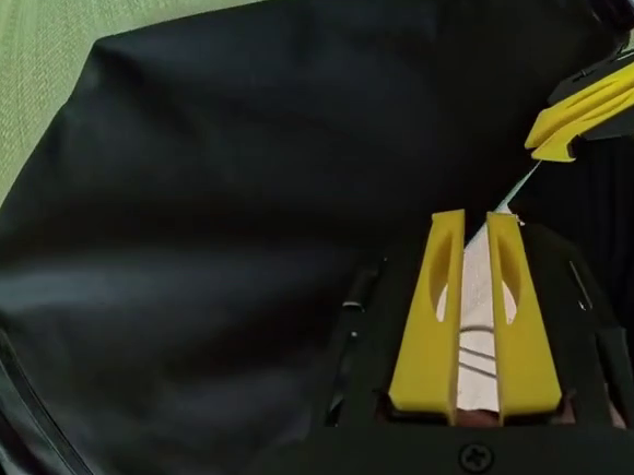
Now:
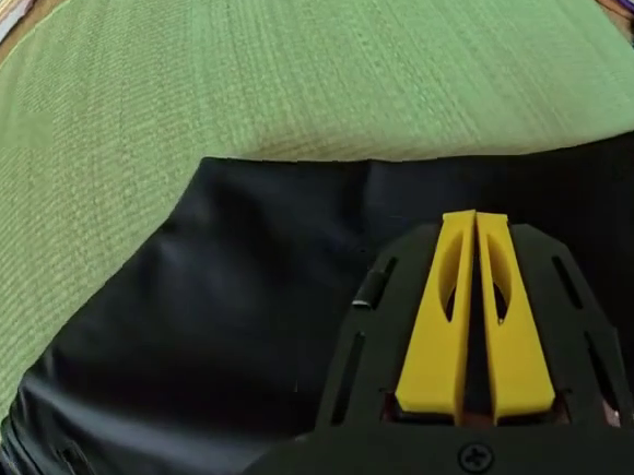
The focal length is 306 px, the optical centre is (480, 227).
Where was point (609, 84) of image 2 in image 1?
out of view
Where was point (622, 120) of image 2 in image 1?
out of view
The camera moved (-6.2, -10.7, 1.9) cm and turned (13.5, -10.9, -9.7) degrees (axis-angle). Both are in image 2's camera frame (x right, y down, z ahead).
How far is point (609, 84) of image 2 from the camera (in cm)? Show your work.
In image 1: out of view, so can't triangulate
Estimated depth ≈ 42.7 cm
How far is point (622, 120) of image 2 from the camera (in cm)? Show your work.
In image 1: out of view, so can't triangulate
Estimated depth ≈ 40.9 cm
